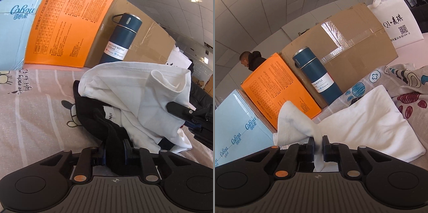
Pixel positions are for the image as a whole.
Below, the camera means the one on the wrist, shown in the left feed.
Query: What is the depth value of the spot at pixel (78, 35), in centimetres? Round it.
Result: 31 cm
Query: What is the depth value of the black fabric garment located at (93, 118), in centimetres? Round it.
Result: 16 cm
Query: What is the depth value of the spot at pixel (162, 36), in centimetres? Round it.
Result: 45 cm
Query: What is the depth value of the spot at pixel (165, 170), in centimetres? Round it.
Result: 6 cm
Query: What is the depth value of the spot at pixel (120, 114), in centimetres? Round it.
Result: 18 cm
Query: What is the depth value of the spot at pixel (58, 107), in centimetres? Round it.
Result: 17 cm
